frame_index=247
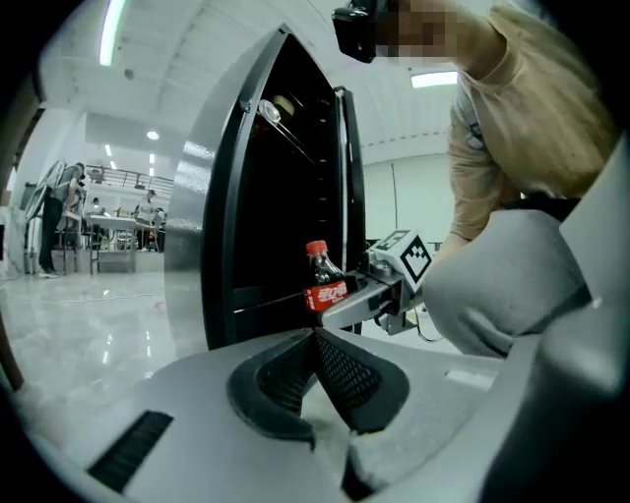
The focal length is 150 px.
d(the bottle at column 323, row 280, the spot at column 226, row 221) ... 0.4 ft
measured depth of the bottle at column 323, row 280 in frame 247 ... 0.6 ft
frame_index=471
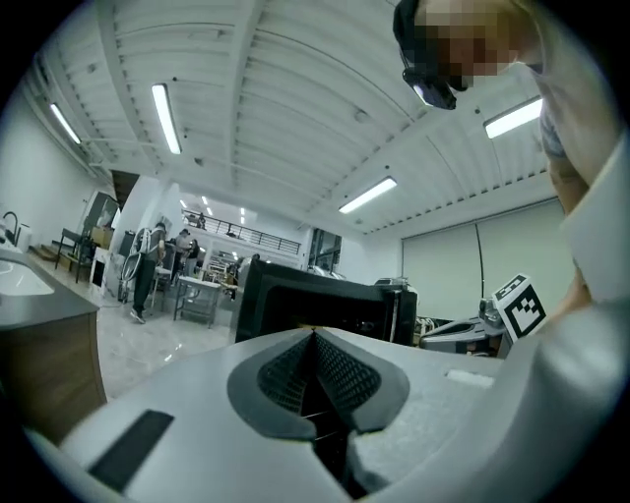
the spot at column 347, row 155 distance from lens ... 6.1 ft
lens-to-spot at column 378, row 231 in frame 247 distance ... 10.4 ft
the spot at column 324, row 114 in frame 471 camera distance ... 4.3 ft
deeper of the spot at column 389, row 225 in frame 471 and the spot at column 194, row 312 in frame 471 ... The spot at column 389, row 225 in frame 471
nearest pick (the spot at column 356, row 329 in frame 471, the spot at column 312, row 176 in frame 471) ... The spot at column 356, row 329 in frame 471
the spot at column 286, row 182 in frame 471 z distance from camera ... 8.5 ft
